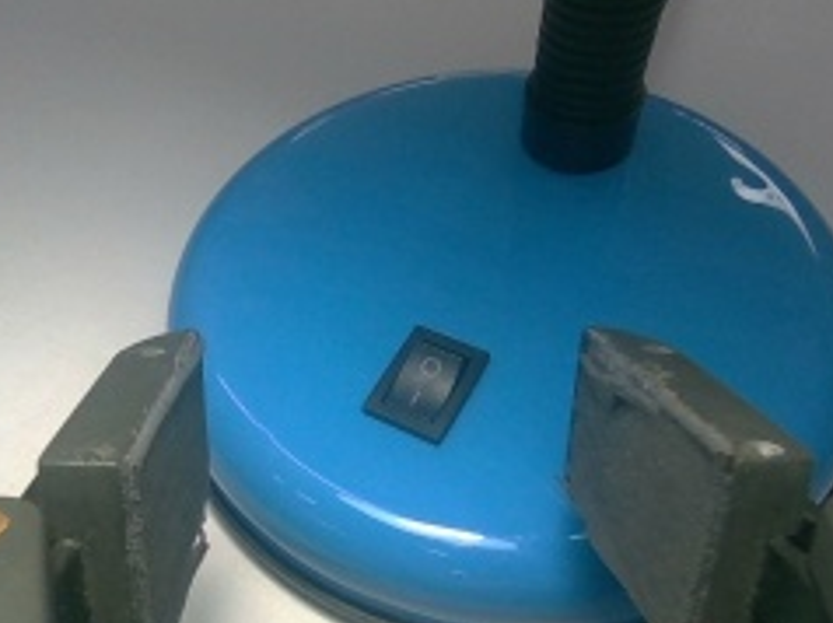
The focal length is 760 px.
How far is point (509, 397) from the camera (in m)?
0.134
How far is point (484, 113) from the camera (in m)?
0.174
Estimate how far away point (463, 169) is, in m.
0.165
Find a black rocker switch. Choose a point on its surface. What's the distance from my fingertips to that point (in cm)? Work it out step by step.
Where the fingertips would meet: at (394, 439), depth ≈ 11.2 cm
Black rocker switch: at (425, 383), depth ≈ 13.4 cm
Forward = object depth − fingertip depth = 13.4 − 11.2 = 2.2 cm
Right of the fingertips ≈ 0.7 cm
Down from the fingertips ≈ -0.9 cm
Total distance = √(forward² + right² + down²) = √(2.2² + 0.7² + (-0.9)²) = 2.5 cm
